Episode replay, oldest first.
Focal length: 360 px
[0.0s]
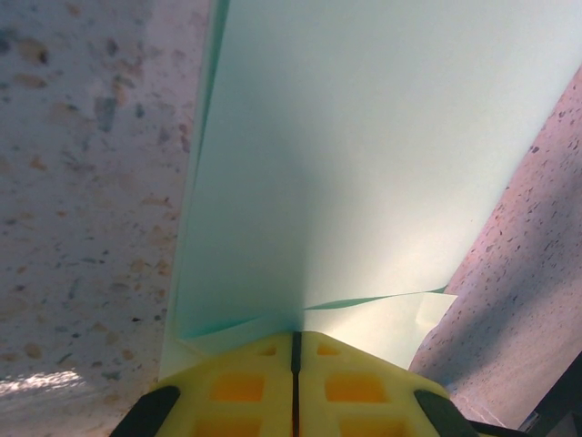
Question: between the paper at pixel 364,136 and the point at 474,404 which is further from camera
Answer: point at 474,404

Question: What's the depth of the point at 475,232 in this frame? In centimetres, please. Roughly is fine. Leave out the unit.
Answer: 12

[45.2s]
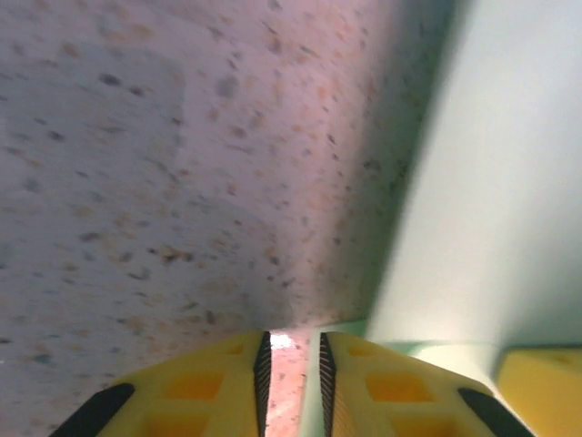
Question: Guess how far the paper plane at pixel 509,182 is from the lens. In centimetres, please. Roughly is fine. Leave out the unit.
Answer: 12

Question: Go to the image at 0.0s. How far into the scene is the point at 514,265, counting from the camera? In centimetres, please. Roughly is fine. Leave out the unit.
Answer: 16

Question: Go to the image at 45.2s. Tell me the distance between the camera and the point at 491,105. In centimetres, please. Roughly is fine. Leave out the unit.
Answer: 11

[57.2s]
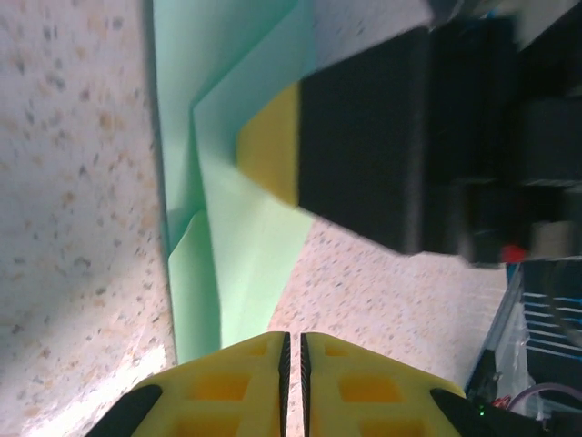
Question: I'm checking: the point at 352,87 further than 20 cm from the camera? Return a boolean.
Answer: False

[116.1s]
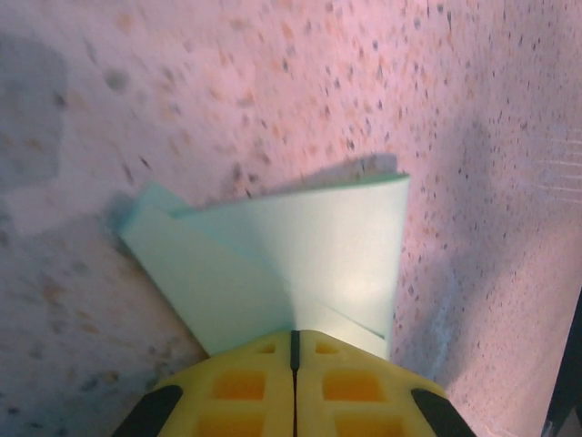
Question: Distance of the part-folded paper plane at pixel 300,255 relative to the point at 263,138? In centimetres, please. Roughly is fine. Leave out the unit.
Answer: 3

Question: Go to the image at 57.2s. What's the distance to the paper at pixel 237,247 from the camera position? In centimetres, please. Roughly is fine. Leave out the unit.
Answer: 15

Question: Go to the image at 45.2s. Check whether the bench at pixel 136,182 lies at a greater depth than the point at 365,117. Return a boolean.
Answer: False

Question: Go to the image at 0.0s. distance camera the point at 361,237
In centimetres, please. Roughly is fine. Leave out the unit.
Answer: 9

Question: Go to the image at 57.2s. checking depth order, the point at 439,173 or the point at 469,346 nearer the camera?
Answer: point at 439,173

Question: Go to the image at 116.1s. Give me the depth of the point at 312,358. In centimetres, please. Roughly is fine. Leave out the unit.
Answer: 7

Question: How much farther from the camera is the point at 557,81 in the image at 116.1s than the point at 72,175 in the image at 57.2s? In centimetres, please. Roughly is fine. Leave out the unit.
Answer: 11

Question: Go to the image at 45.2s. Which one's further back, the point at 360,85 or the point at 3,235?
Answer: point at 360,85

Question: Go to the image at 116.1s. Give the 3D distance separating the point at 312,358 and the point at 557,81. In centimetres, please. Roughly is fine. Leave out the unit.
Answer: 24

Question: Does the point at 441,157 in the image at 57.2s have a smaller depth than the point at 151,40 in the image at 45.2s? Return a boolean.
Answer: False

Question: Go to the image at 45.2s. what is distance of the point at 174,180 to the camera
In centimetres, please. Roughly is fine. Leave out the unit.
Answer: 8

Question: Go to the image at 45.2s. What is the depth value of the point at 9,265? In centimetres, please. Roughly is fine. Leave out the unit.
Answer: 7

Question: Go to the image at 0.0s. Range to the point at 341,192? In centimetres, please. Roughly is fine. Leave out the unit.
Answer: 8

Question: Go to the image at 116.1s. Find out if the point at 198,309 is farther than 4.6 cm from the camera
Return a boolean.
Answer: True

